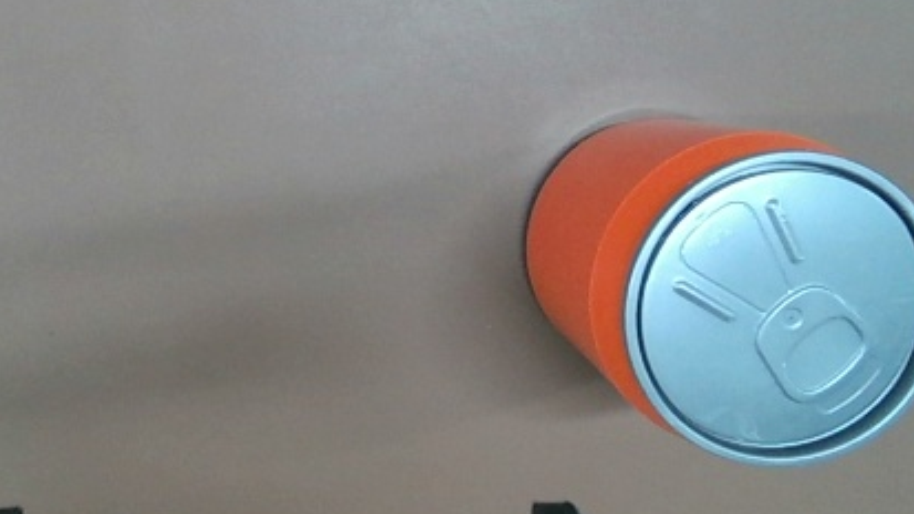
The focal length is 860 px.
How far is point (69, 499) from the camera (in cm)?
66.8
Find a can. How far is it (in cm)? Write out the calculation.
Pixel: (753, 284)
Edge pixels: (663, 426), (807, 139)
Span in pixels = √((807 - 663)² + (426 - 139)²) = 321 px
Actual span ≈ 16.3 cm
Distance from the camera = focal length · actual span / span in pixels = 860 · 16.3 / 321 = 43.7 cm
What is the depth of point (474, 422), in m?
0.655
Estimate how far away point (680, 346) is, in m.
0.436
